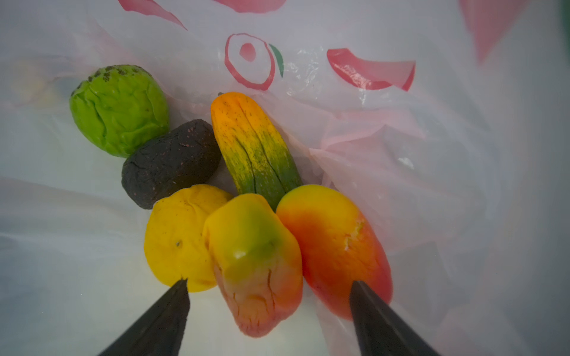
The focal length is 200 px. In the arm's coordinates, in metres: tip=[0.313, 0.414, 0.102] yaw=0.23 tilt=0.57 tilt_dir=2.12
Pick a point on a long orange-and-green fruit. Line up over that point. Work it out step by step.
Long orange-and-green fruit: pixel (252, 144)
Where the gripper would land: (267, 292)
Error right in the image ≈ -0.019 m
Error up in the image ≈ 0.075 m
Image right, in the arm's axes = (cos(yaw), sin(yaw)) = (cos(0.23), sin(0.23)) = (0.974, 0.228)
Image up, in the arm's axes = (-sin(yaw), cos(yaw)) = (-0.228, 0.974)
Move = error right * image right + error up * image up = -0.019 * (0.974, 0.228) + 0.075 * (-0.228, 0.974) = (-0.036, 0.069) m
Goal = tip + move = (0.313, 0.414) + (-0.036, 0.069) = (0.277, 0.483) m
Length of the move = sqrt((-0.036)^2 + 0.069^2) = 0.078 m
Lined up to begin with (within 0.02 m)? 0.078 >= 0.02, so no
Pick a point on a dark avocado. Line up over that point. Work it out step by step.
Dark avocado: pixel (169, 163)
Where the gripper would land: (267, 292)
Error right in the image ≈ -0.083 m
Error up in the image ≈ 0.065 m
Image right, in the arm's axes = (cos(yaw), sin(yaw)) = (cos(0.23), sin(0.23)) = (0.974, 0.228)
Image up, in the arm's axes = (-sin(yaw), cos(yaw)) = (-0.228, 0.974)
Move = error right * image right + error up * image up = -0.083 * (0.974, 0.228) + 0.065 * (-0.228, 0.974) = (-0.096, 0.044) m
Goal = tip + move = (0.313, 0.414) + (-0.096, 0.044) = (0.217, 0.458) m
Length of the move = sqrt((-0.096)^2 + 0.044^2) = 0.106 m
Lined up to begin with (within 0.02 m)? 0.106 >= 0.02, so no
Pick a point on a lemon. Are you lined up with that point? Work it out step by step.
Lemon: pixel (176, 237)
Where the gripper would land: (267, 292)
Error right in the image ≈ -0.062 m
Error up in the image ≈ 0.018 m
Image right, in the arm's axes = (cos(yaw), sin(yaw)) = (cos(0.23), sin(0.23)) = (0.974, 0.228)
Image up, in the arm's axes = (-sin(yaw), cos(yaw)) = (-0.228, 0.974)
Move = error right * image right + error up * image up = -0.062 * (0.974, 0.228) + 0.018 * (-0.228, 0.974) = (-0.064, 0.003) m
Goal = tip + move = (0.313, 0.414) + (-0.064, 0.003) = (0.249, 0.417) m
Length of the move = sqrt((-0.064)^2 + 0.003^2) = 0.064 m
Lined up (within 0.02 m)? 0.064 >= 0.02, so no
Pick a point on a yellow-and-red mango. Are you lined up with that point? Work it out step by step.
Yellow-and-red mango: pixel (252, 262)
Where the gripper would land: (267, 292)
Error right in the image ≈ -0.004 m
Error up in the image ≈ 0.016 m
Image right, in the arm's axes = (cos(yaw), sin(yaw)) = (cos(0.23), sin(0.23)) = (0.974, 0.228)
Image up, in the arm's axes = (-sin(yaw), cos(yaw)) = (-0.228, 0.974)
Move = error right * image right + error up * image up = -0.004 * (0.974, 0.228) + 0.016 * (-0.228, 0.974) = (-0.008, 0.015) m
Goal = tip + move = (0.313, 0.414) + (-0.008, 0.015) = (0.305, 0.429) m
Length of the move = sqrt((-0.008)^2 + 0.015^2) = 0.017 m
Lined up (within 0.02 m)? 0.017 < 0.02, so yes
